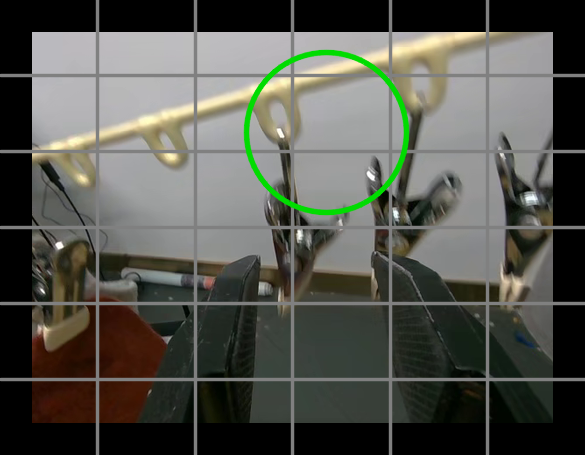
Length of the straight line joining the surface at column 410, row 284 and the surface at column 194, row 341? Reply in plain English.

My estimate is 4.9cm.

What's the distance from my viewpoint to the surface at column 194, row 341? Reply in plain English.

Its depth is about 6.6cm.

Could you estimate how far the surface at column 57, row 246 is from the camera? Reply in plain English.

About 17.4cm.

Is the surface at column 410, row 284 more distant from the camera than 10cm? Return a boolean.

False

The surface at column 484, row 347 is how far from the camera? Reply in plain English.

The surface at column 484, row 347 sits about 6.3cm away.

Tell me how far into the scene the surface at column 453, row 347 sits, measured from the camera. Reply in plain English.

Its depth is about 6.2cm.

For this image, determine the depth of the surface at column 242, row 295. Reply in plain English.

I'd estimate 7.7cm.

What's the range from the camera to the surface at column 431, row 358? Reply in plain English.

It's about 6.6cm away.

